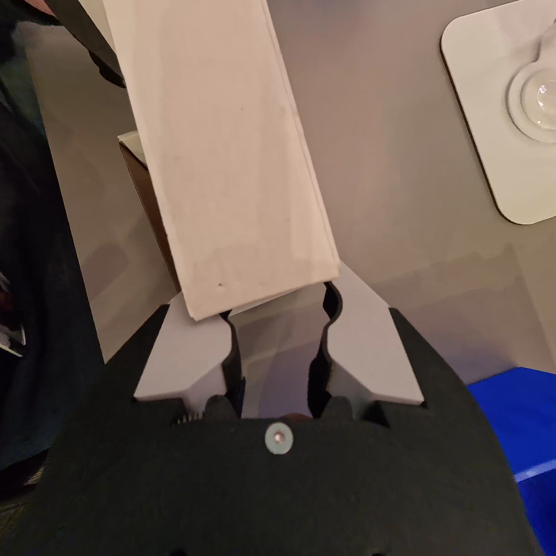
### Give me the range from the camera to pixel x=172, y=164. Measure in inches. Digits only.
2.9

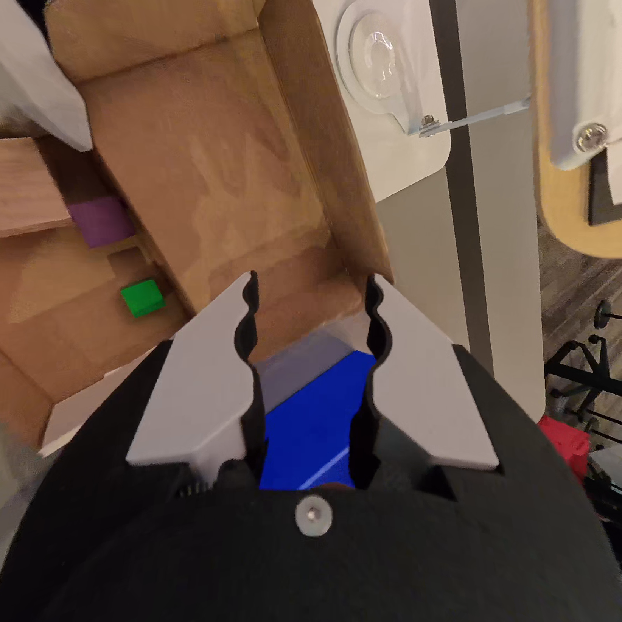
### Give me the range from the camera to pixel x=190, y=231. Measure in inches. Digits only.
6.9

